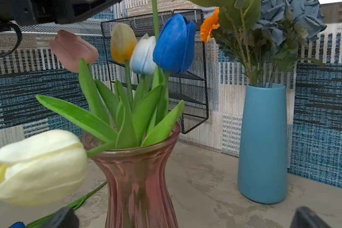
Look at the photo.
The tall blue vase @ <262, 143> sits 35.9 cm from the gripper's fingertips.
